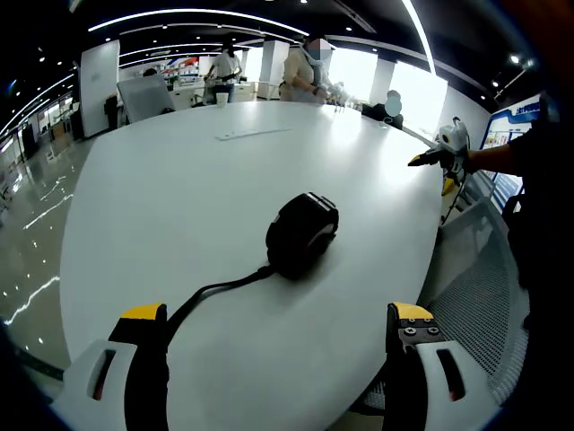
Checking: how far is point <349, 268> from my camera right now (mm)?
246 mm
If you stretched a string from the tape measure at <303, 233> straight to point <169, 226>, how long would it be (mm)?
200 mm
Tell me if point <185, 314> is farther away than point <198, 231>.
no
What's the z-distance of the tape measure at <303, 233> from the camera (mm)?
179 mm
